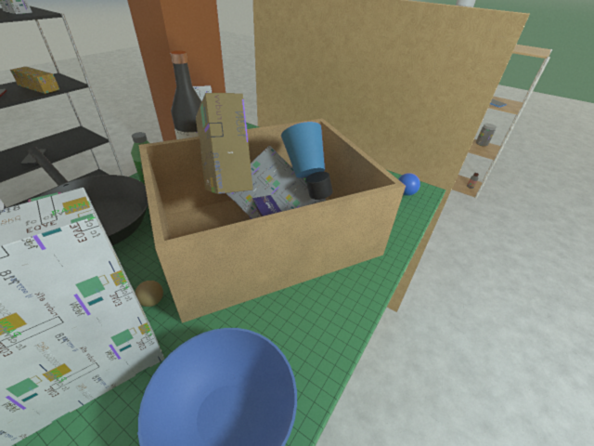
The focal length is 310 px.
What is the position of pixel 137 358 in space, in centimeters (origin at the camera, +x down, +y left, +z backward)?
(18.3, 21.6, -42.3)

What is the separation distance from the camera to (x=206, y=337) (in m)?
0.43

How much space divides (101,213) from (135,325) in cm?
41.6

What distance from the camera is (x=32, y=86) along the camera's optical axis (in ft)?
4.78

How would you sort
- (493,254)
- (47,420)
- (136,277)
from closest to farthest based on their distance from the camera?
(47,420) → (136,277) → (493,254)

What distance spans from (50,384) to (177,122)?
0.52 metres

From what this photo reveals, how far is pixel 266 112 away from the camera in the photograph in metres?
1.15

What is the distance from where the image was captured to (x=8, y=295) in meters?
0.28

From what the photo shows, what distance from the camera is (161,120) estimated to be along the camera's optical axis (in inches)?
75.60

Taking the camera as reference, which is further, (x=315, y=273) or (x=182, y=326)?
(x=315, y=273)

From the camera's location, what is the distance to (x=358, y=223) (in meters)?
0.54

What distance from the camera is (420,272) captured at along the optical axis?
4.978 ft

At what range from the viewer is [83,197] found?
11.91 inches

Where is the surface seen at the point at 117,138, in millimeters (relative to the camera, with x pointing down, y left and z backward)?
(-650, 1390, -2415)

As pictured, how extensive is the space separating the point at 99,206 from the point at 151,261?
232 millimetres

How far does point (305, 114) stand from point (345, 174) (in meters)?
0.47

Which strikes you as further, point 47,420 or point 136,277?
point 136,277

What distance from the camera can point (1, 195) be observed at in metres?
1.82

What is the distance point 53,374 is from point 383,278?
507mm

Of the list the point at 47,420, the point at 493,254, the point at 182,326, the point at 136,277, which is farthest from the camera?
the point at 493,254

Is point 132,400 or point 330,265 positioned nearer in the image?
point 132,400

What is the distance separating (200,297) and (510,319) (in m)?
1.40

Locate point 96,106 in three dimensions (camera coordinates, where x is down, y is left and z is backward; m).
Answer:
(-0.607, 1.042, -1.625)
